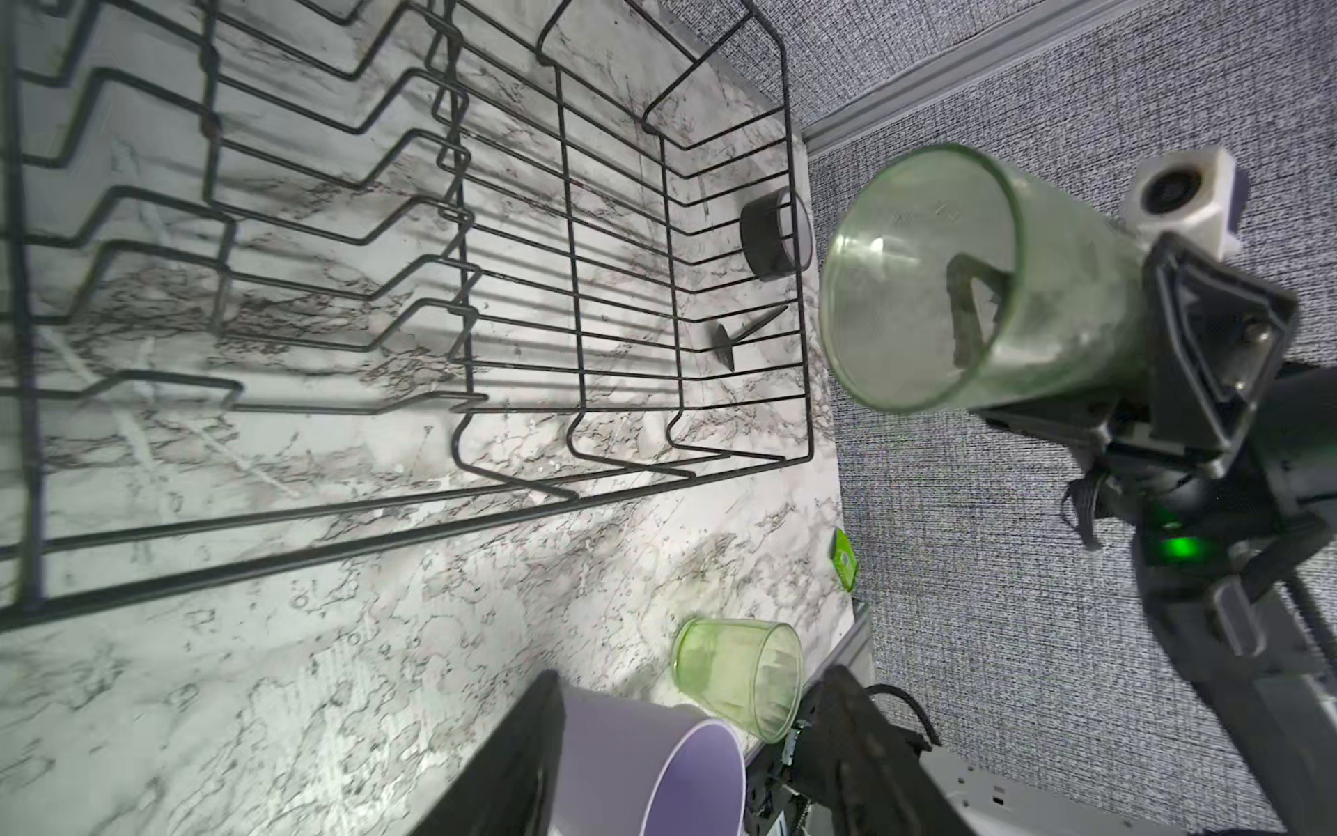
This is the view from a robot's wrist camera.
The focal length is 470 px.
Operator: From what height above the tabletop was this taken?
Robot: It's 11.0 inches up.
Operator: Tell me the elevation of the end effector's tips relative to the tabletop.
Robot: I'd estimate 8.5 inches.
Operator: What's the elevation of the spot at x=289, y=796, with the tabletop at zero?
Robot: It's 0.0 inches up.
